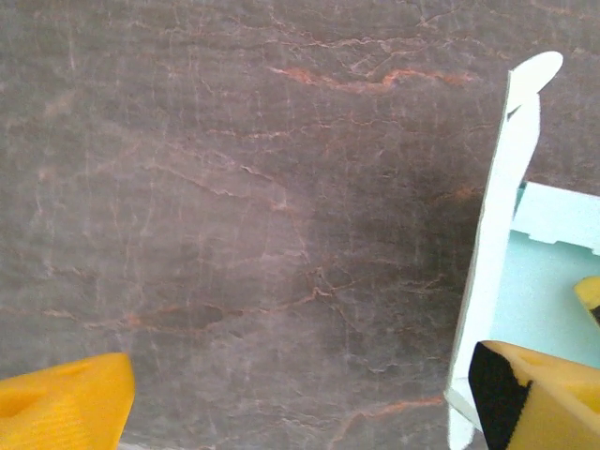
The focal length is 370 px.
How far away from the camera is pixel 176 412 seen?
0.235 m

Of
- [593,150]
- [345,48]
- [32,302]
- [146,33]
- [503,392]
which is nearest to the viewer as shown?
[503,392]

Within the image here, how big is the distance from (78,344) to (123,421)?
0.162m

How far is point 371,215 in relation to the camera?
11.24 inches

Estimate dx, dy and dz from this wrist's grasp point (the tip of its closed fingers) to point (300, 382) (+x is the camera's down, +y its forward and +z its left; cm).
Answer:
(7.5, 16.5, -0.2)

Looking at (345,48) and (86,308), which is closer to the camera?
(86,308)

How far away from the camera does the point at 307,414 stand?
0.258 metres

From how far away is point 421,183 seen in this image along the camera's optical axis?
0.986ft

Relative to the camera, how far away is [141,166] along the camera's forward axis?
243 millimetres

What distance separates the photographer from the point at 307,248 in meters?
0.269

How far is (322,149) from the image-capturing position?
0.280 m

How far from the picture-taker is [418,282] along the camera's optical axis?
11.47 inches

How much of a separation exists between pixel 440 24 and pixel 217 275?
11.23 inches

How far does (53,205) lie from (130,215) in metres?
0.045

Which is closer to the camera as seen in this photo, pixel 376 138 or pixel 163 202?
pixel 163 202

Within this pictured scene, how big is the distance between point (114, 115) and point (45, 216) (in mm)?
77

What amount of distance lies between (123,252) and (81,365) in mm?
164

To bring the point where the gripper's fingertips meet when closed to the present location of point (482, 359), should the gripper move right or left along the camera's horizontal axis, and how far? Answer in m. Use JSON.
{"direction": "right", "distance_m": 0.044}

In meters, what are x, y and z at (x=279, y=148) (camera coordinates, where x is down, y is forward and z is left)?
(-0.057, 0.270, 0.011)

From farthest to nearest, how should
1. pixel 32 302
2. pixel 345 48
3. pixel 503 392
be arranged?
pixel 345 48 → pixel 32 302 → pixel 503 392

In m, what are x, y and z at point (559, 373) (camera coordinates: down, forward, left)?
(0.029, 0.072, -0.052)

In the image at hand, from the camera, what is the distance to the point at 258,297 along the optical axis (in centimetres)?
25.6

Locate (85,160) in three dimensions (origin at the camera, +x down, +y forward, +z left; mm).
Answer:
(-42, 234, 134)

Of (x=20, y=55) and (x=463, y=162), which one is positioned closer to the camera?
(x=20, y=55)

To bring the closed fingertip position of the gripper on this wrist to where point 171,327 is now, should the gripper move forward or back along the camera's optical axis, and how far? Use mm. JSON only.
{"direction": "forward", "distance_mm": 145}

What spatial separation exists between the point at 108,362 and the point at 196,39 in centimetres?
24.2

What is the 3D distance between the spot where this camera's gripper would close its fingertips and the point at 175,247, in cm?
17.2
